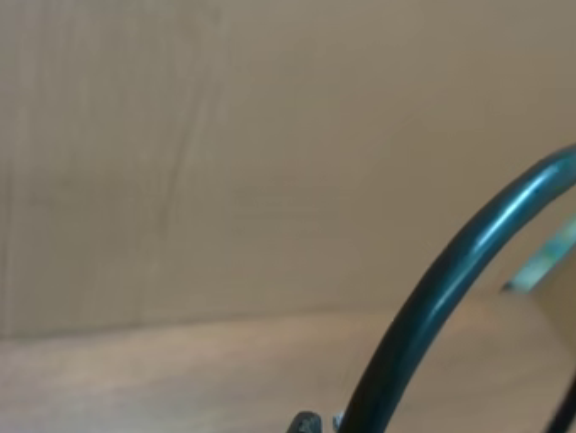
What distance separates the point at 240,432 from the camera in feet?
2.126

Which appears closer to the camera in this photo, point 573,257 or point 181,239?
point 181,239

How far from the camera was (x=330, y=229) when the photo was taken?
681 mm

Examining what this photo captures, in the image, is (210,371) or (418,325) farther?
(210,371)

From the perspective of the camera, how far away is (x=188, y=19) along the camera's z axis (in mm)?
435

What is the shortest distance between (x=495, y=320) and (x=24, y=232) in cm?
77.2

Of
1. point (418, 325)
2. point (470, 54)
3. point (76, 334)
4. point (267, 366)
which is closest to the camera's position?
point (418, 325)

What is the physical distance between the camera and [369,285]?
80.9 cm

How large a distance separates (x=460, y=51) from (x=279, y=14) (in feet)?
0.657

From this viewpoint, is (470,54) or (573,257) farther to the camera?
(573,257)

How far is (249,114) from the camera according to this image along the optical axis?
0.516m

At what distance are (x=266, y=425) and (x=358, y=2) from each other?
0.486 m

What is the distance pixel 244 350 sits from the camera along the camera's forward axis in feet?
2.411

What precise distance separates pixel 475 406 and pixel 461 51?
52.9 centimetres

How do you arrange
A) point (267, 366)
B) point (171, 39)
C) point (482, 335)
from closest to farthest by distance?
point (171, 39)
point (267, 366)
point (482, 335)

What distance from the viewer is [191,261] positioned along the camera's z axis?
634mm

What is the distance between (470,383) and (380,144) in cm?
44.5

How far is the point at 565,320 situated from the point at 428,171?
1.732ft

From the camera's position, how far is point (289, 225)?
0.649 meters

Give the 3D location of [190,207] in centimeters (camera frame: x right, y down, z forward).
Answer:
(-9.8, -0.9, 57.5)

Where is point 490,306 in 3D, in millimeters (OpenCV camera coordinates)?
(377, 168, 982)

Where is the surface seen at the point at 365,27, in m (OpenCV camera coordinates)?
(0.070, -0.166, 0.492)

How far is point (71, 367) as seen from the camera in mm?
641
